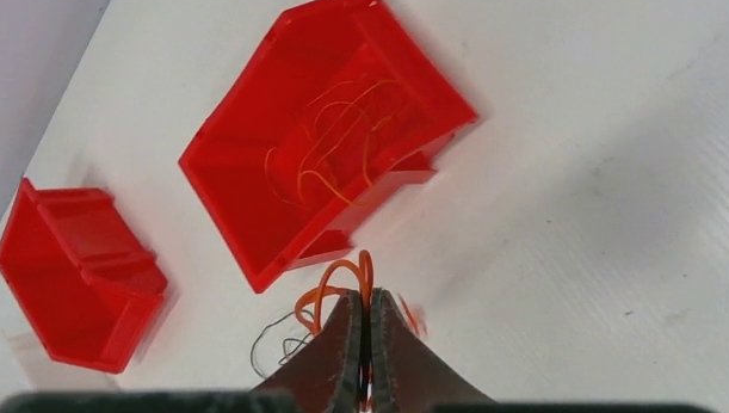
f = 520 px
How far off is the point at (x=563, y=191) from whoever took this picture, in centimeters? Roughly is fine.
It's 32 centimeters away.
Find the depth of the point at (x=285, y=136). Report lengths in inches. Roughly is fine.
17 inches.
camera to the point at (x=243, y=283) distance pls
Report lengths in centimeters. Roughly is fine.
Estimated at 47 centimeters.
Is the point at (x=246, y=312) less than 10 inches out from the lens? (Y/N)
N
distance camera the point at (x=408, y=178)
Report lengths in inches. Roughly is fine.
The camera is 13 inches from the point at (x=408, y=178).
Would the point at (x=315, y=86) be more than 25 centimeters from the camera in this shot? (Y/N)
Y
